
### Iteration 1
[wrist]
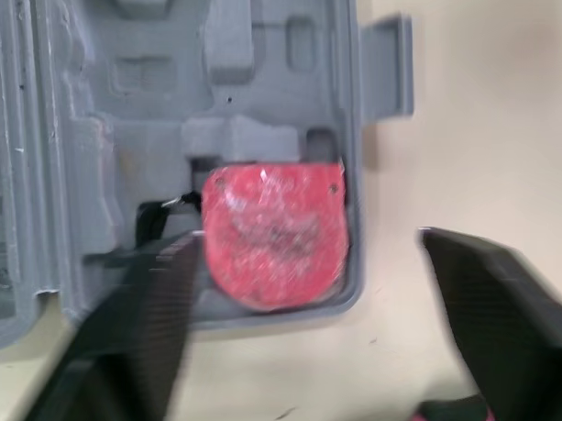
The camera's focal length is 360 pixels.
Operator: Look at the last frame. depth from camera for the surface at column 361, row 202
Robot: 0.157 metres

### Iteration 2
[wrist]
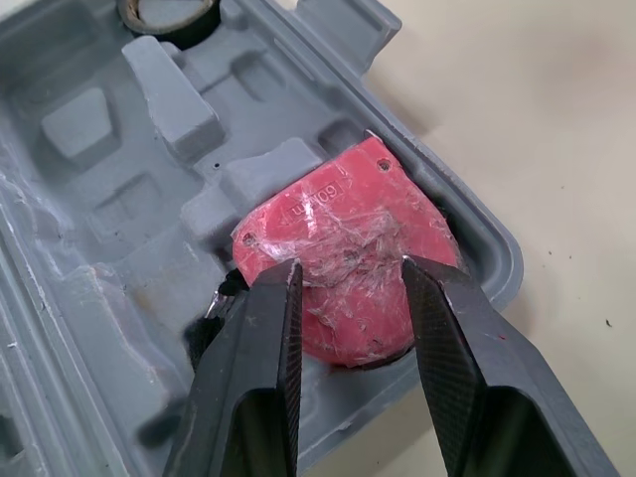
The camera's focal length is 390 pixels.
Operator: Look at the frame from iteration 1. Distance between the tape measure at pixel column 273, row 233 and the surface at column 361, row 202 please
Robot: 0.043 metres

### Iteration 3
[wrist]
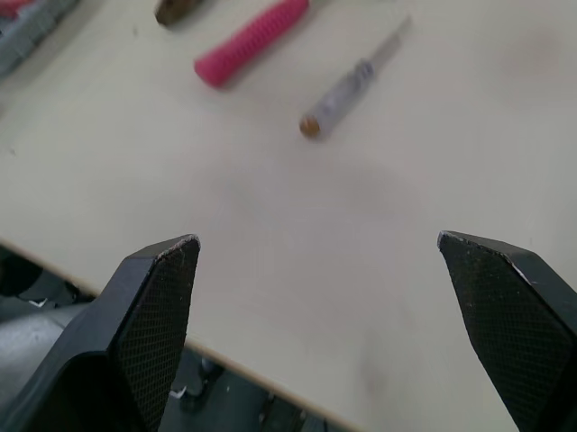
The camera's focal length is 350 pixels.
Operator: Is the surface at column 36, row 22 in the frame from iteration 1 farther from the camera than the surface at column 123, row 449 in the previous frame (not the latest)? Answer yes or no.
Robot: Yes
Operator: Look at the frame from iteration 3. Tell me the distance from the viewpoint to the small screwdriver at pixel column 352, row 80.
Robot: 0.235 metres
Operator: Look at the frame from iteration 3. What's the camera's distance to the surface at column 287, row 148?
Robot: 0.225 metres
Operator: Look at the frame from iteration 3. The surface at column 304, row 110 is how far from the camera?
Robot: 0.236 metres
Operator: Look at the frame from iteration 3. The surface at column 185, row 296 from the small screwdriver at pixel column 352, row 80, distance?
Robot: 0.197 metres
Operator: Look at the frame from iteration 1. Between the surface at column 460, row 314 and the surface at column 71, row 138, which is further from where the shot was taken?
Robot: The surface at column 71, row 138
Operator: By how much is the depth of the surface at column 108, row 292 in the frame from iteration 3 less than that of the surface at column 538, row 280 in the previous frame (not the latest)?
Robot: 0.041 metres
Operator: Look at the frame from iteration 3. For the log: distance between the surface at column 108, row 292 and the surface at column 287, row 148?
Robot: 0.173 metres
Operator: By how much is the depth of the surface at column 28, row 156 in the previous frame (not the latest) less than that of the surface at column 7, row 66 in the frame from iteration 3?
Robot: 0.107 metres
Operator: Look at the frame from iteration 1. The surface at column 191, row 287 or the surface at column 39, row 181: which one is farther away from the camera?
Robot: The surface at column 39, row 181
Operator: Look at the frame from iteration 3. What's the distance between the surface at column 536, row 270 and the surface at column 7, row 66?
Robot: 0.328 metres
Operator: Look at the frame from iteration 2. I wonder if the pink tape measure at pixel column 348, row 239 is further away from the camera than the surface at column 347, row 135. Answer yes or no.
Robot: No
